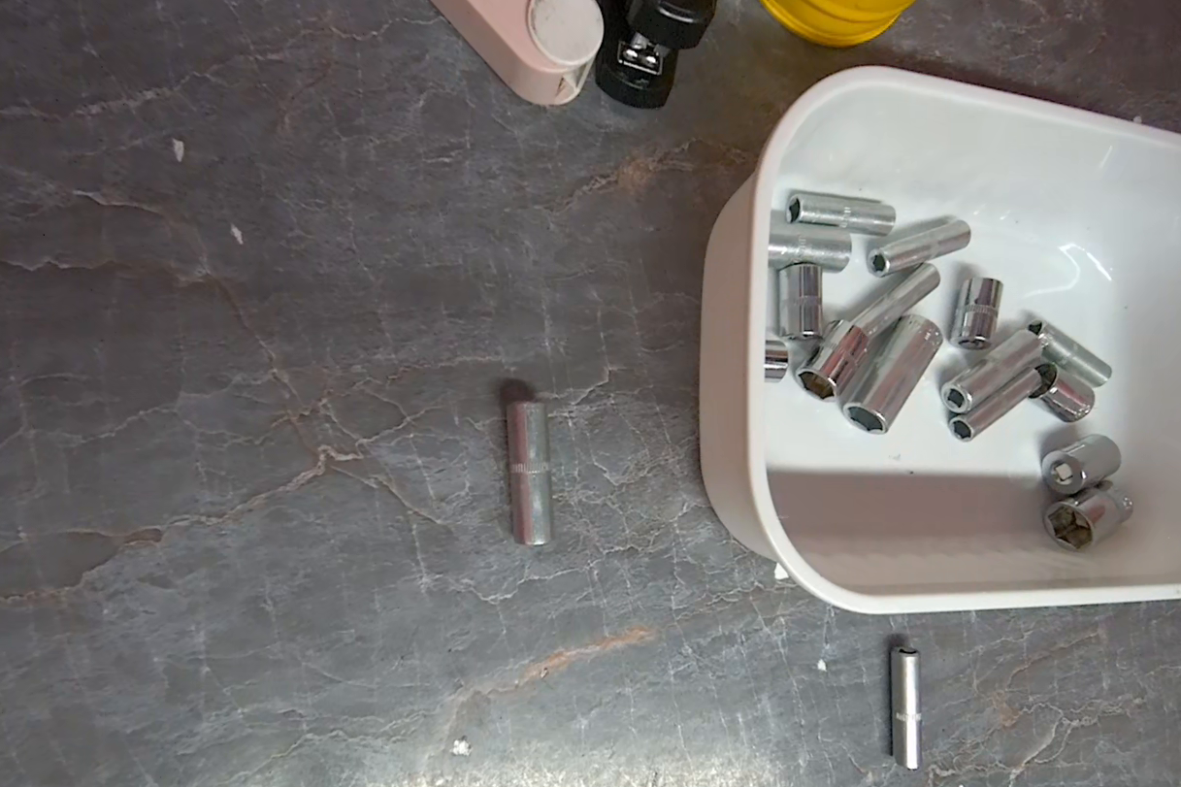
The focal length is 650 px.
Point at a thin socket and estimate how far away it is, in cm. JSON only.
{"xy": [932, 238], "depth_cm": 28.4}
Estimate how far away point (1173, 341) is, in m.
0.305
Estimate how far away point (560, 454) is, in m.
0.248
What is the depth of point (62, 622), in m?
0.204
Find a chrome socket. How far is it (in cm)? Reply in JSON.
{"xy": [1081, 465], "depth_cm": 30.1}
